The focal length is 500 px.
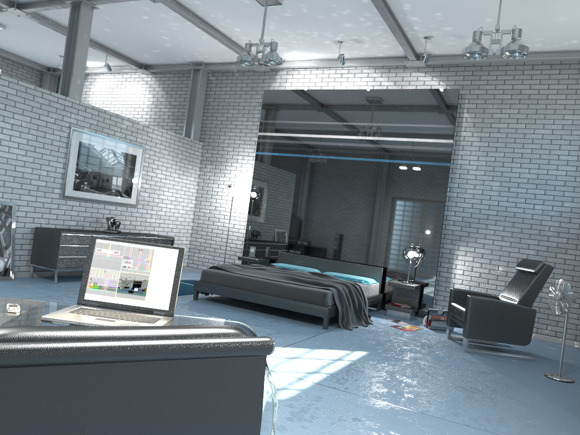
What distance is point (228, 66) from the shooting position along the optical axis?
939 centimetres

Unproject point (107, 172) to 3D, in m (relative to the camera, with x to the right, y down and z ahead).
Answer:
(-2.80, -0.69, 7.70)

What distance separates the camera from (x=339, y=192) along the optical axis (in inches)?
327

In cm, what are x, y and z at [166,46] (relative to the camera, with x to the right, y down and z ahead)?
(-219, -304, 891)

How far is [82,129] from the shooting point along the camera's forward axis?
7.23 metres

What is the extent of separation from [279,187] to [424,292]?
3.02 meters

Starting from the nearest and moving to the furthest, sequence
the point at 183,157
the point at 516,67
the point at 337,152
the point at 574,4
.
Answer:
the point at 574,4 → the point at 516,67 → the point at 337,152 → the point at 183,157

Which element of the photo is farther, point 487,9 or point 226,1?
point 226,1

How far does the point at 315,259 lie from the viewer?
27.1ft

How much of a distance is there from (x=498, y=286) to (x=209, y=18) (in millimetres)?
5752

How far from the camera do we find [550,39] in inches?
261

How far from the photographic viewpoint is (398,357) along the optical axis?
16.0 ft

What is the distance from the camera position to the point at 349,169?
8.26 m

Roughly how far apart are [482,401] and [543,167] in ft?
14.6

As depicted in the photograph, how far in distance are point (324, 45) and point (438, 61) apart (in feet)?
5.78

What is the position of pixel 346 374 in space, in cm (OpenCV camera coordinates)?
(46, 127, 407)

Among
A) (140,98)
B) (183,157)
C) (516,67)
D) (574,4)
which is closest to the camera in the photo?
(574,4)

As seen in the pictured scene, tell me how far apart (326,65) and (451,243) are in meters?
3.58

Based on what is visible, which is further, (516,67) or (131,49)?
(131,49)

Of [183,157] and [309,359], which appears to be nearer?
[309,359]

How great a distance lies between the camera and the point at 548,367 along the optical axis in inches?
209

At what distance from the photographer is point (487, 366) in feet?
16.4

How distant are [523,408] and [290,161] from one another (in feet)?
18.9
